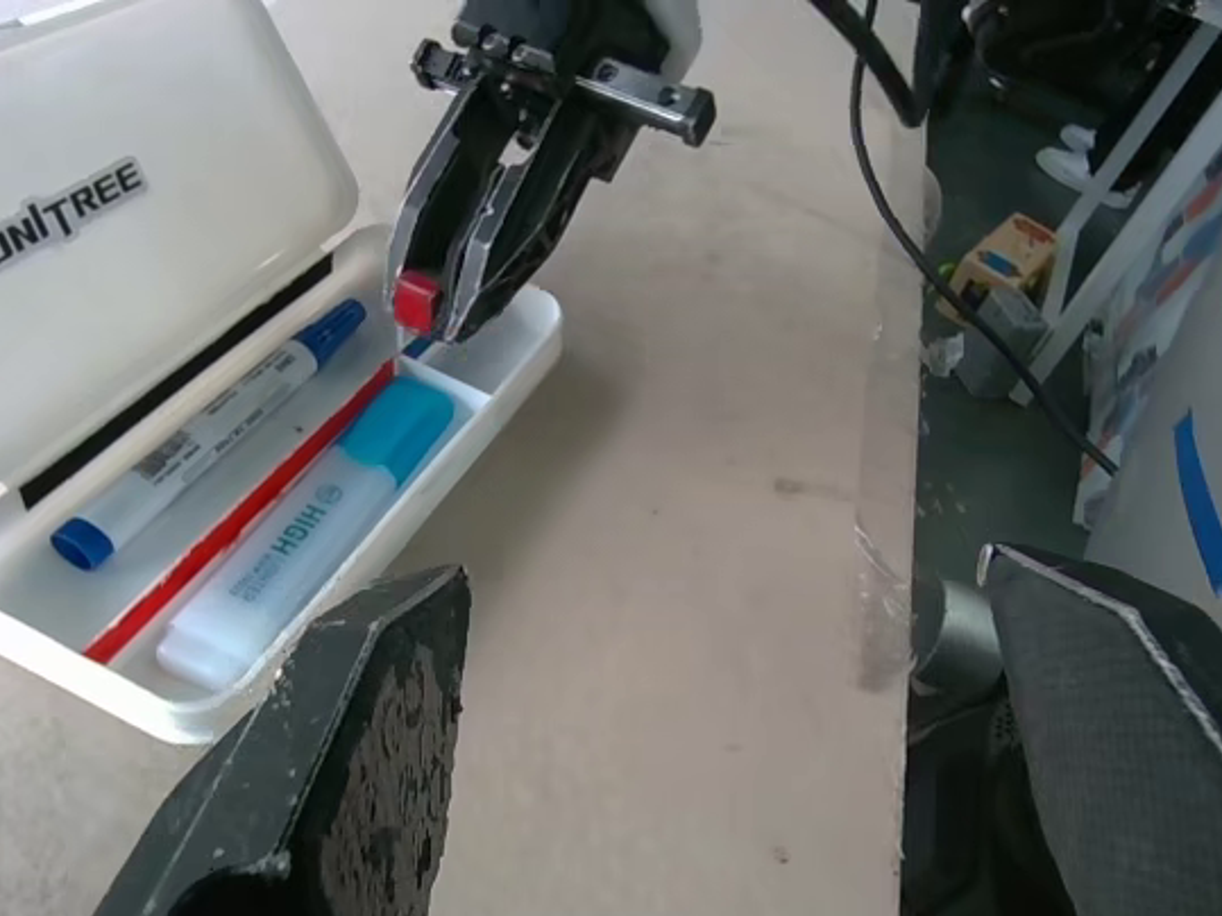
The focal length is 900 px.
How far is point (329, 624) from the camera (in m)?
0.078
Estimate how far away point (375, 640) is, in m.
0.075
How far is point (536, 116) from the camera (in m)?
0.262
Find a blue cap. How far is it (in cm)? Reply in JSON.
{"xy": [400, 429], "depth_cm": 27.6}
